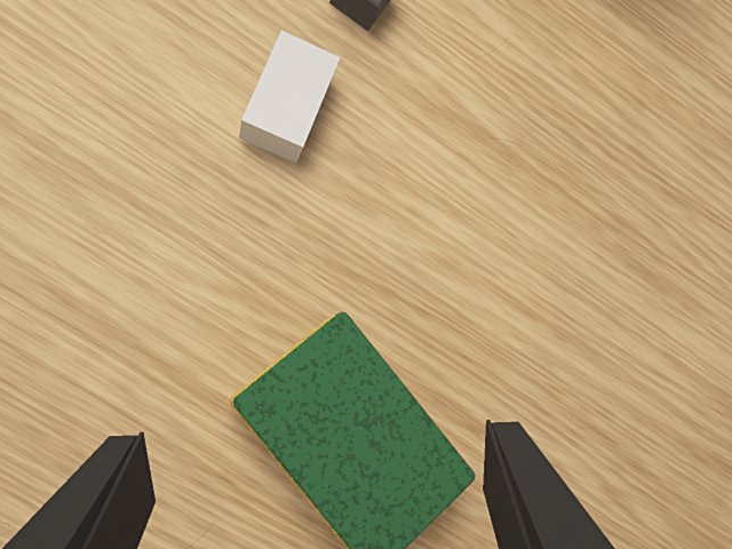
Depth to the sponge seen at x=353, y=438, please. In mm, please. 311
Please give distance of the block seen at x=287, y=96 from the sponge seen at x=353, y=438. In mm, please. 173
The block seen at x=287, y=96 is how far from the camera (mm)? 345
Give the depth of the surface at x=104, y=90 relative to the camera. In mm, please. 350
Camera distance of the surface at x=301, y=440 (mm)? 305
